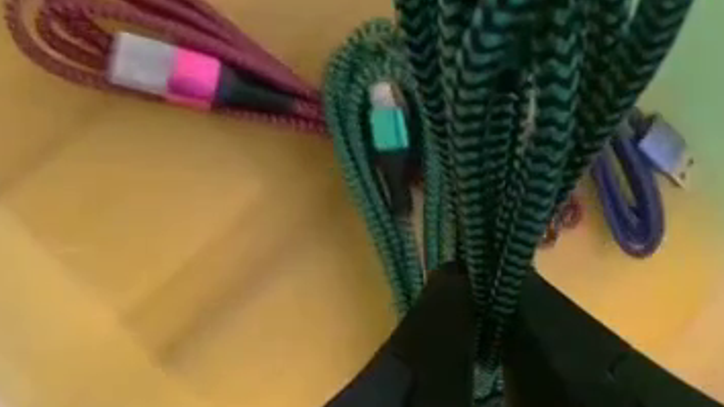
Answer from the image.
In this image, the depth of the point at 712,369 is roughly 250 millimeters.
The straight-line distance between the point at 510,273 and the point at 682,119 is 160 millimeters.
The distance from the camera to the point at 510,273 comes out to 88 millimeters.
